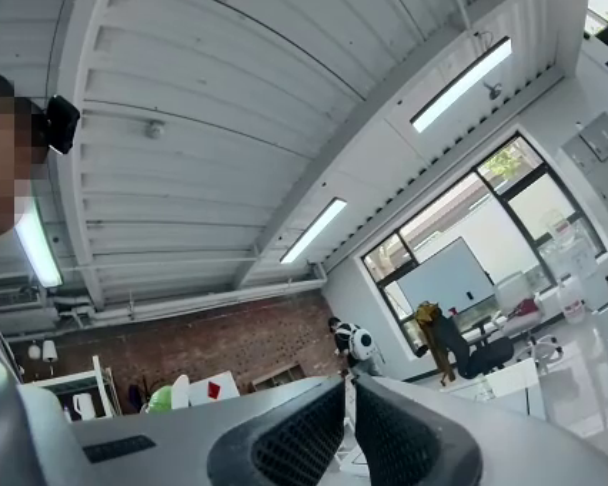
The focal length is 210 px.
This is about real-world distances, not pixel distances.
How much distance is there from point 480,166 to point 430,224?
1239 mm

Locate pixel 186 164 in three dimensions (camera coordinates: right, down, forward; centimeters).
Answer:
(-90.5, -60.8, 159.0)

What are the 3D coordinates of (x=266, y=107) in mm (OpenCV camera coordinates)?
(-292, -969, 1470)

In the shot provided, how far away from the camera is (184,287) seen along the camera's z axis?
3.023m

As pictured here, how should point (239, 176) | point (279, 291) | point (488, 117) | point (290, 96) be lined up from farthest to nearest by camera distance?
point (279, 291) > point (488, 117) > point (239, 176) > point (290, 96)

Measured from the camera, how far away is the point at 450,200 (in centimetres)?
296.7

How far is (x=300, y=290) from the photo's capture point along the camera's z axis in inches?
163.75

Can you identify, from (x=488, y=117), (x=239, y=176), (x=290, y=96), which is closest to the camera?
(x=290, y=96)

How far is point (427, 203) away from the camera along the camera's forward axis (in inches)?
126.52

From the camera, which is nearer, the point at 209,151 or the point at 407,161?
the point at 209,151

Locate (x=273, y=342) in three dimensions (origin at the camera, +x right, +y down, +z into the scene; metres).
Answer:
(-0.531, 1.583, 3.259)

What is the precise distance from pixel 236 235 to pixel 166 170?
3.833ft

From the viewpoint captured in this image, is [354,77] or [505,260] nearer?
[354,77]

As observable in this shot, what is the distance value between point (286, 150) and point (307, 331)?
306.9 cm

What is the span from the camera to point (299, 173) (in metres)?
2.154

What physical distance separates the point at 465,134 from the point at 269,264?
358.2 centimetres

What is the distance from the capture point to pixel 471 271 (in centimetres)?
220.1

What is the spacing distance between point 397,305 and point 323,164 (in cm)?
294.3

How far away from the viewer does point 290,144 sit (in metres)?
1.826

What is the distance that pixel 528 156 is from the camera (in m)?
2.048

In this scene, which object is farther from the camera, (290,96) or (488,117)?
(488,117)

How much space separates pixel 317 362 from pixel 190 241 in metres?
2.771

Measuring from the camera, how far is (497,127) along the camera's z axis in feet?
6.964
